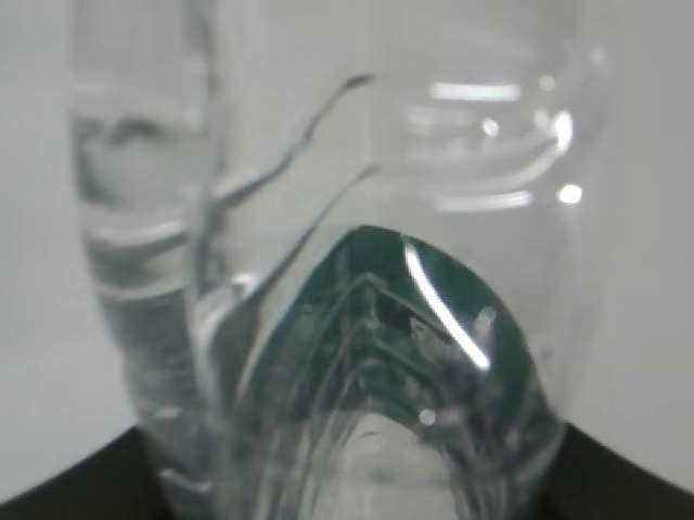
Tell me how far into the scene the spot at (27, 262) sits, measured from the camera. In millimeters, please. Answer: about 294 mm
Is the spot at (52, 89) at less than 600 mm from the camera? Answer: yes
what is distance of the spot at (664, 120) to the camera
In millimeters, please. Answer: about 288 mm
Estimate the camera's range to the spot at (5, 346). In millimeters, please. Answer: about 291 mm
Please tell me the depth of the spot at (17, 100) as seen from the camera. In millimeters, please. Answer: about 281 mm
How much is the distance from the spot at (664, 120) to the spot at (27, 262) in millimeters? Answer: about 354 mm
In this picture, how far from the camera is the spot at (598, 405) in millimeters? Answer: about 281 mm
